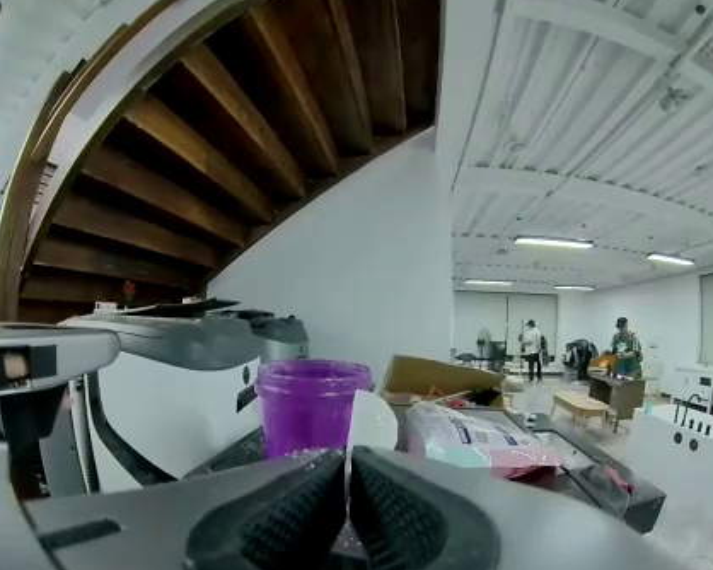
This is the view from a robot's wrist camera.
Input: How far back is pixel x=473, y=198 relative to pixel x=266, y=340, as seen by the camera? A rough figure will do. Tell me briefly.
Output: Roughly 5 feet.
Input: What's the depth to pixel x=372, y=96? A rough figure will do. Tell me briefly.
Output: 5 feet.
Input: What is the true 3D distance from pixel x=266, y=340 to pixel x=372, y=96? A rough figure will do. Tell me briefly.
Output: roughly 5 feet
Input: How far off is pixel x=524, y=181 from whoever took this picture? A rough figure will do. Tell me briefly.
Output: It's roughly 7 feet from the lens.
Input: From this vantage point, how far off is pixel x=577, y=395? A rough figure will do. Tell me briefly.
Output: Maybe 9 feet.
